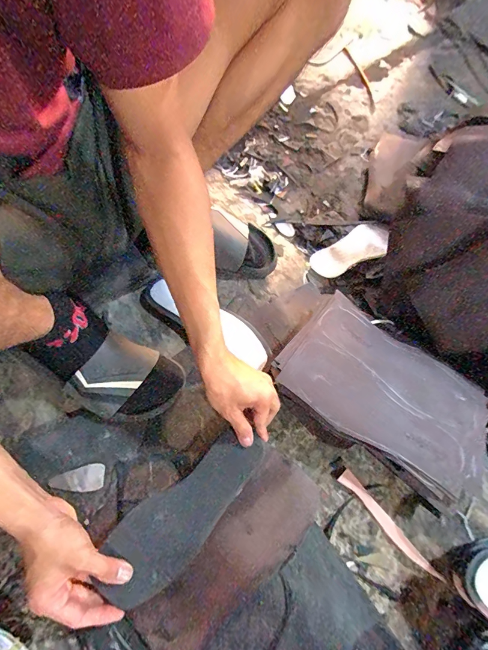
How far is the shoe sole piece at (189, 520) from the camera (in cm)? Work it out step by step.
Endpoints: (260, 440), (102, 598)
True size: about 28.4 cm
Apparent size = sqrt((260 - 102)^2 + (598 - 440)^2) = 223 px
Focal length: about 350 px
Distance from the camera = focal length * true size / apparent size = 350 * 28.4 / 223 = 44.6 cm
